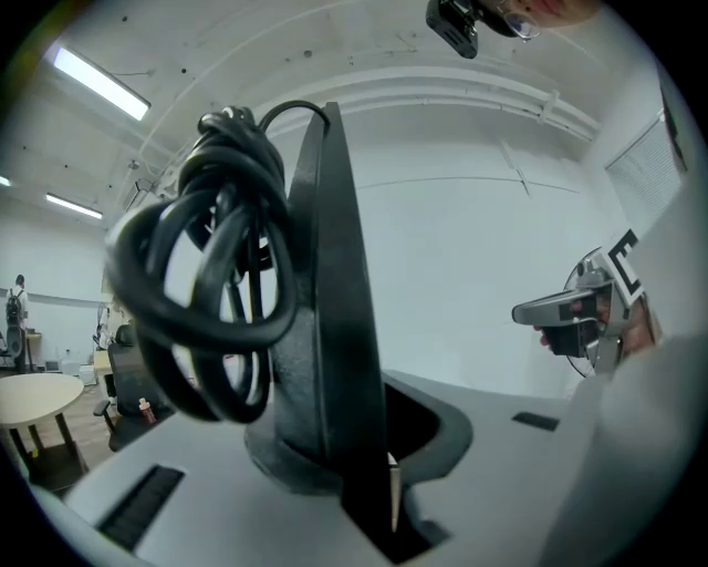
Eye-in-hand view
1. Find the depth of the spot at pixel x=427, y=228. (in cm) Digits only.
104.6
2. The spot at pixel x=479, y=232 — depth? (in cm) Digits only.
95.6
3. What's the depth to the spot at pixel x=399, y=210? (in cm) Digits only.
110.3
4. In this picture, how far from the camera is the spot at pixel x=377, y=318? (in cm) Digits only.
105.5
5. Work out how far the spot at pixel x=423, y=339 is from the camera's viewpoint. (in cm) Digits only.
97.1
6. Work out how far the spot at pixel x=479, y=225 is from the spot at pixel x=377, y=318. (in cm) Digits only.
95.5
